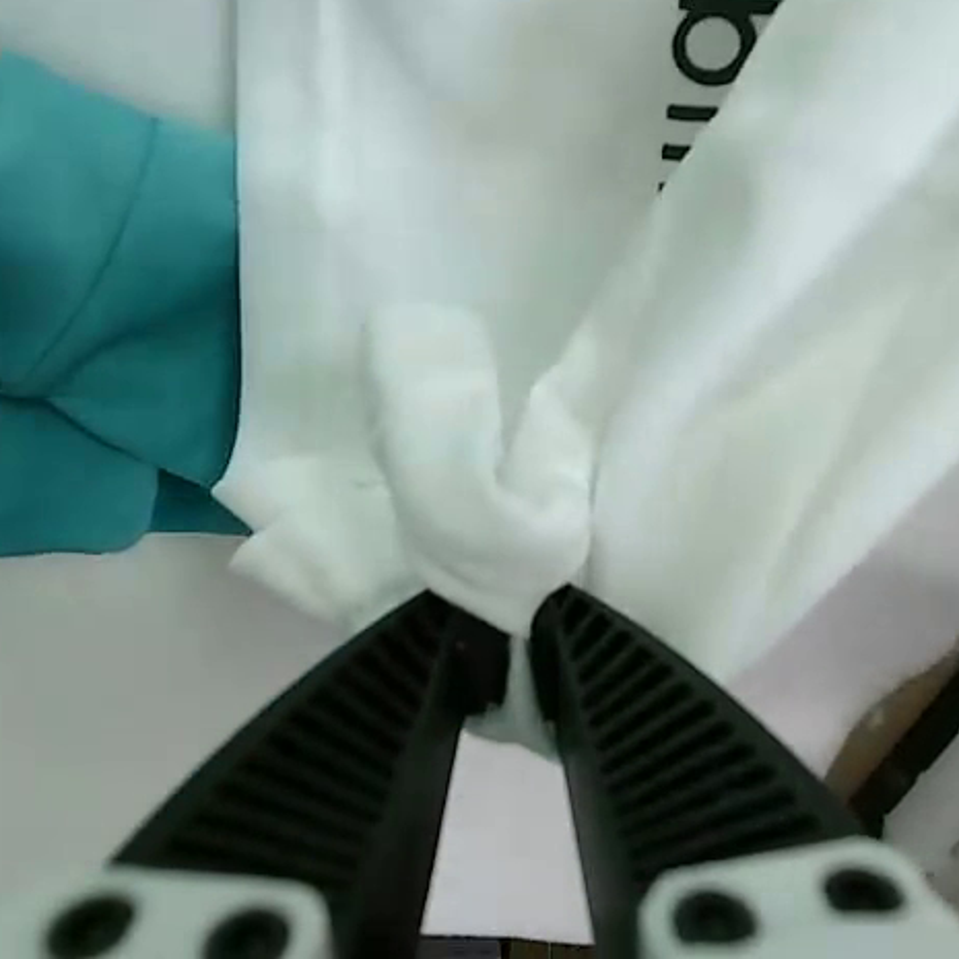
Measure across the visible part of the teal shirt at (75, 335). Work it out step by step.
Actual span ≈ 7.7 cm
Opposite edges: (75, 85), (75, 551)
Apparent span = 551 - 85 = 466 px
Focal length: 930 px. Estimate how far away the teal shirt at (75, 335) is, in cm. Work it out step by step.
Distance from the camera = focal length × actual span / apparent span = 930 × 7.7 / 466 = 15.4 cm
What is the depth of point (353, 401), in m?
0.157
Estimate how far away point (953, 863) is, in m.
0.194
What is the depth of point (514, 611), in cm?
12.9
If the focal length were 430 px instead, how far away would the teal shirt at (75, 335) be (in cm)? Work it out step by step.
Distance from the camera = focal length × actual span / apparent span = 430 × 7.7 / 466 = 7.1 cm
